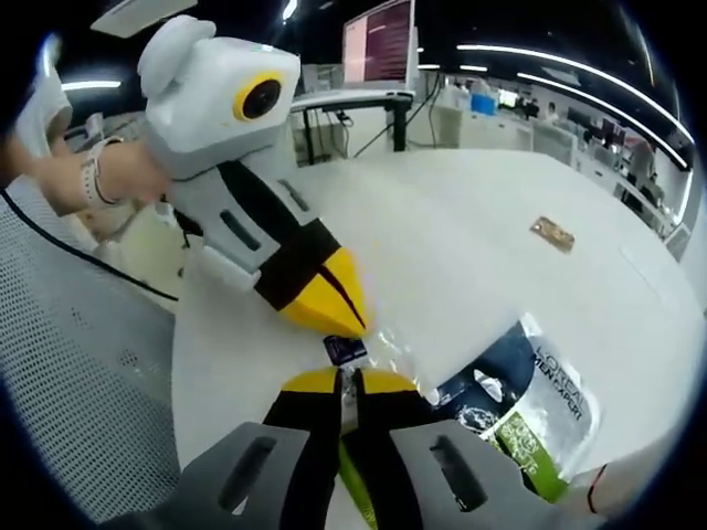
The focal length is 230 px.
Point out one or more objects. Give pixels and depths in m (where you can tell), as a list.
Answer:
- small flat gold packet (552, 233)
- table (464, 221): 0.236 m
- clear sachet (365, 351)
- dark pouch (519, 403): 0.090 m
- grey mesh chair (66, 375)

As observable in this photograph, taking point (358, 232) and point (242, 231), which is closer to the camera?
point (242, 231)

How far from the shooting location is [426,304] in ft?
0.519

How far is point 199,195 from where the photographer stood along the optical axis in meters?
0.094

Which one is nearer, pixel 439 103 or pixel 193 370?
pixel 193 370

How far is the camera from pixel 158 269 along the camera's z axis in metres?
1.275

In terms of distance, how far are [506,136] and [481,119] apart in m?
0.399

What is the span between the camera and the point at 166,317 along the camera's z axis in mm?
155

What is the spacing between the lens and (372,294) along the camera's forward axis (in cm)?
16.8

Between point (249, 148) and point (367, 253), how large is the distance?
12.8 centimetres

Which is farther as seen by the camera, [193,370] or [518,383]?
[193,370]

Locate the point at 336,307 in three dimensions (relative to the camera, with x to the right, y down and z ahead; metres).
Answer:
(-0.007, 0.021, 0.120)

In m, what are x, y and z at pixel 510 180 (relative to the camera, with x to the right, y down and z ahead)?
(0.302, -0.161, 0.344)

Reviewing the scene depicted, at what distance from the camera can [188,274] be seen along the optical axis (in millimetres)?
198

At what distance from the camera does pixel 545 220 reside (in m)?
0.240

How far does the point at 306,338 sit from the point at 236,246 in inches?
2.96

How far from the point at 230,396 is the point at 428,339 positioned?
0.128 metres

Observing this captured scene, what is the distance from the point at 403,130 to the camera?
0.570 meters
